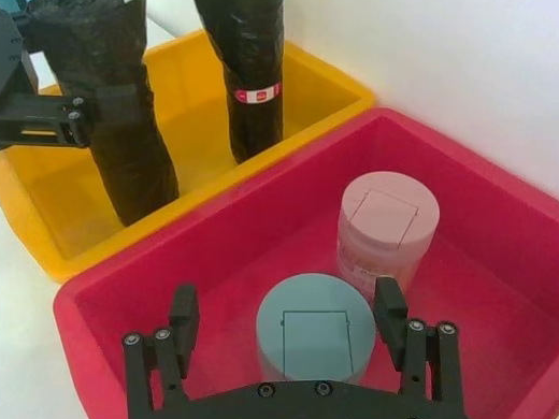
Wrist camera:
- pink lidded jar pixel: x=387, y=224
- 3D dist the spot at x=328, y=97 to the spot at x=230, y=190: 132 millimetres
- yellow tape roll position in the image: not in frame
- the grey-blue lidded jar at pixel x=314, y=343 depth from viewpoint: 168 millimetres
